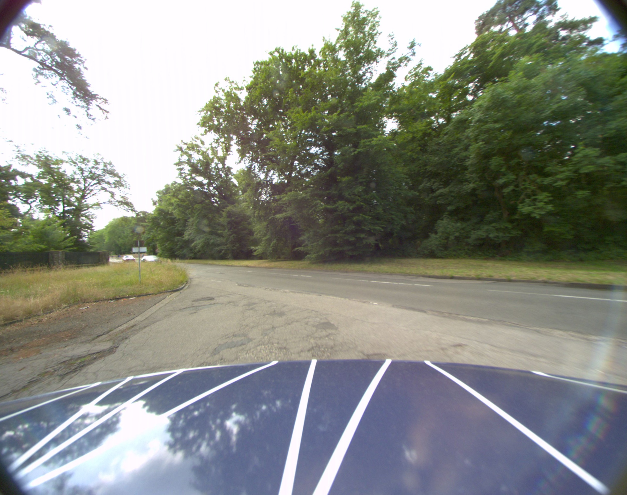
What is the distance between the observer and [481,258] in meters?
17.1

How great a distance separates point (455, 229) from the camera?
17821mm

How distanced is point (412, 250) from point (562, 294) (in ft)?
46.4

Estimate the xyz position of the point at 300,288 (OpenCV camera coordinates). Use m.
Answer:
(-0.60, 1.62, 9.28)

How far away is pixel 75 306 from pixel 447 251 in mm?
22489

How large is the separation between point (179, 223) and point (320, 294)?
4344 cm

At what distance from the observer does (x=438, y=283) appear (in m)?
10.1

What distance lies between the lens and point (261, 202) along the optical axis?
2184cm

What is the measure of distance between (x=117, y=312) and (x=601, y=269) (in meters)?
23.2

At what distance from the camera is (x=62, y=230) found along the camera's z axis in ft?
81.9

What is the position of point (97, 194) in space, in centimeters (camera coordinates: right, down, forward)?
(-4414, -1125, 4472)

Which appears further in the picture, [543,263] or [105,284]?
[543,263]

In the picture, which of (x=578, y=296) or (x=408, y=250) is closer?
(x=578, y=296)

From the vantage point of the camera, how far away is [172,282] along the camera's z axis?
10433 mm

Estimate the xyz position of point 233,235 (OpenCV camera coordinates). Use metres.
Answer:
(-11.37, -2.03, 30.78)

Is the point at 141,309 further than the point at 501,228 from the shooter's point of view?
No

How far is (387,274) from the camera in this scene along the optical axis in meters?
12.8

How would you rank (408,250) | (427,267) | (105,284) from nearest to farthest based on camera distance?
(105,284) → (427,267) → (408,250)

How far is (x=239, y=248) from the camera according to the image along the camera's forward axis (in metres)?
31.3

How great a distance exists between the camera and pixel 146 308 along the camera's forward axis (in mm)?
7346

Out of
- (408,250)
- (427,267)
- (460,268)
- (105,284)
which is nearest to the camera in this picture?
(105,284)

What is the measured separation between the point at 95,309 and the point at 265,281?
653 cm

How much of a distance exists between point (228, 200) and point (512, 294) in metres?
36.7
